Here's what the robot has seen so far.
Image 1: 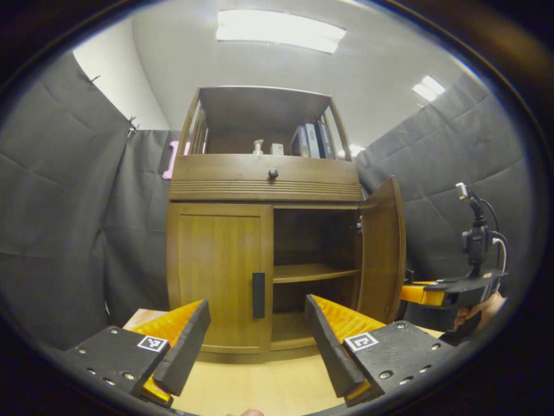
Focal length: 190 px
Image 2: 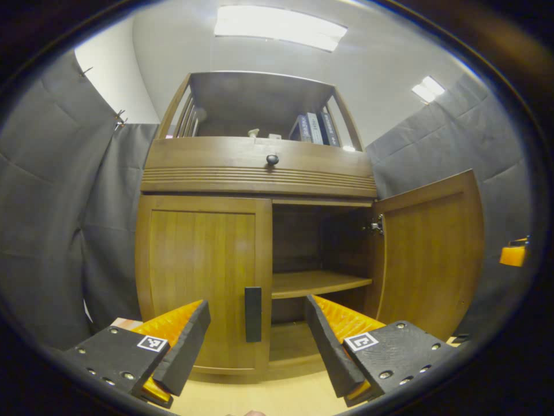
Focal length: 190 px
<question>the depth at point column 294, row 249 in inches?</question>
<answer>30.5</answer>
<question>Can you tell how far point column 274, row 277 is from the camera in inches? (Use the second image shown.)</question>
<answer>22.9</answer>
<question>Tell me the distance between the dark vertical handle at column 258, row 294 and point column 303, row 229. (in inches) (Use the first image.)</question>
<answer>20.7</answer>
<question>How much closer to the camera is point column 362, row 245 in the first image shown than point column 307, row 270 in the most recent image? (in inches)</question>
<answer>6.2</answer>
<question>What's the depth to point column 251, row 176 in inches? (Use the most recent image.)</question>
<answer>15.8</answer>
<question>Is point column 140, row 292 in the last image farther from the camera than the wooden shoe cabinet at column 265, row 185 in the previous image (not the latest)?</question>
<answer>No</answer>
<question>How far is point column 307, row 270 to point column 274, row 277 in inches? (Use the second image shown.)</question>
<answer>6.6</answer>
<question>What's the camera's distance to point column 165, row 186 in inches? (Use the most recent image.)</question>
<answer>13.7</answer>
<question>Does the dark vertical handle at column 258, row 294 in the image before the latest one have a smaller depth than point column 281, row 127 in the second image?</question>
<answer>Yes</answer>
